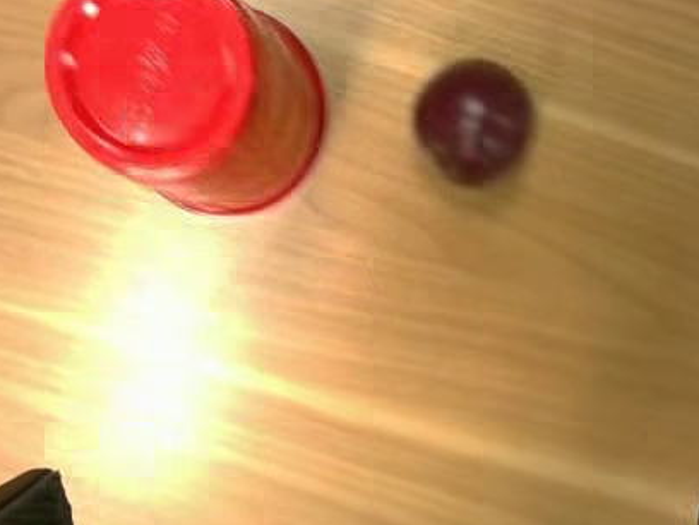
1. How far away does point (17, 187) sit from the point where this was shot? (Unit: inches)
Maybe 12.5 inches.
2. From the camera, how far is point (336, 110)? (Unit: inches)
12.3 inches from the camera.
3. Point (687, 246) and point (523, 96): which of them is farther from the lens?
point (687, 246)
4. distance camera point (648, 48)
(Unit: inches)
Somewhere near 12.1 inches.
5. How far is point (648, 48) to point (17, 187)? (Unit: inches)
Somewhere around 11.8 inches.
